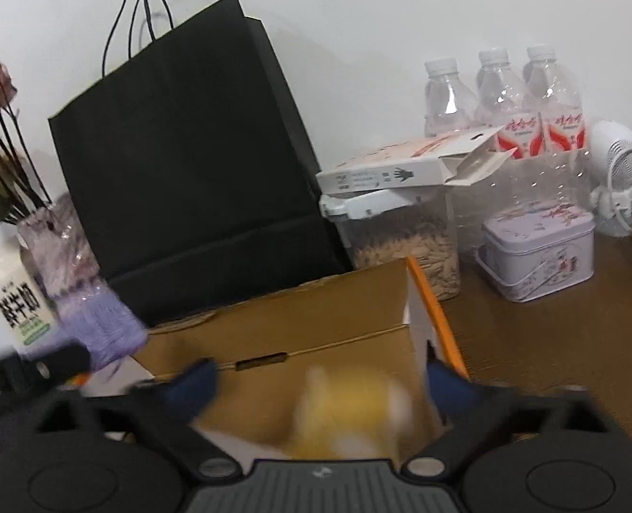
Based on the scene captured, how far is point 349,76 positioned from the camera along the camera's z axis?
0.349 metres

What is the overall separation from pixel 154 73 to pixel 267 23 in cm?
15.0

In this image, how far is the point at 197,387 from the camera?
112mm

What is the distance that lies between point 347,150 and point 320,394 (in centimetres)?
25.8

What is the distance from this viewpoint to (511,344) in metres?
0.244

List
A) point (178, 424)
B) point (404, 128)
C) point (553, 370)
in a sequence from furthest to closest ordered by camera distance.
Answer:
point (404, 128) > point (553, 370) > point (178, 424)

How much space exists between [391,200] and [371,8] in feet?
0.747

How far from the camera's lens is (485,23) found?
0.301 m

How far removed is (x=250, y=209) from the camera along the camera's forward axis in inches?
11.74

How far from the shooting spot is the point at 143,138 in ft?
0.930

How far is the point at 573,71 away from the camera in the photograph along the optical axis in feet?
0.993

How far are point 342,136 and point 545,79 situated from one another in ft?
0.800

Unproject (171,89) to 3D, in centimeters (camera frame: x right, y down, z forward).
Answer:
(-12.3, -14.4, 26.2)

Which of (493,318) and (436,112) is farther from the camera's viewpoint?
(436,112)

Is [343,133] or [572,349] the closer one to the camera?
[572,349]

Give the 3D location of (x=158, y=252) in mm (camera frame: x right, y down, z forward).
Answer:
(-157, -5, 329)

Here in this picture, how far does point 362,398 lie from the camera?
0.844 ft

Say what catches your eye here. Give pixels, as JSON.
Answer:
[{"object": "yellow plush toy", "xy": [347, 413]}]
